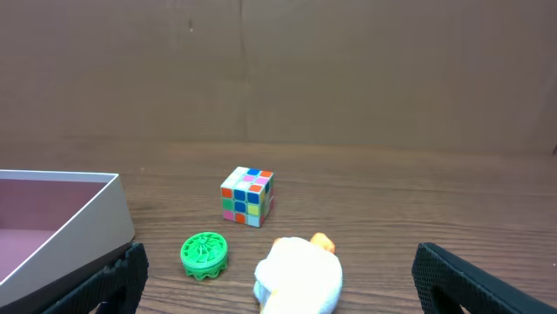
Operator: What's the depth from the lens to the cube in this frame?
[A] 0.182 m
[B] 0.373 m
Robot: B
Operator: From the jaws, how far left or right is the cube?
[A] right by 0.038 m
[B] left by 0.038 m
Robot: B
